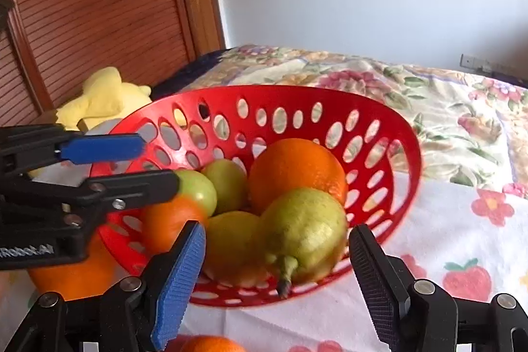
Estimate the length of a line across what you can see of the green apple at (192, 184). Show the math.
True size ≈ 4.3 cm
Endpoints: (175, 170), (216, 204)
Size in the image = √((216 − 175)² + (204 − 170)²) = 53 px
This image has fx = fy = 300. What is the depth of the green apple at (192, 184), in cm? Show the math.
Depth = focal length × true size / size in the image = 300 × 4.3 / 53 = 24.3 cm
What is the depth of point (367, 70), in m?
1.089
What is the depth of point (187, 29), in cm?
117.6
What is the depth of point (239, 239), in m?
0.192
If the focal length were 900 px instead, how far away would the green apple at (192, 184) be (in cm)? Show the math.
Depth = focal length × true size / size in the image = 900 × 4.3 / 53 = 73.0 cm
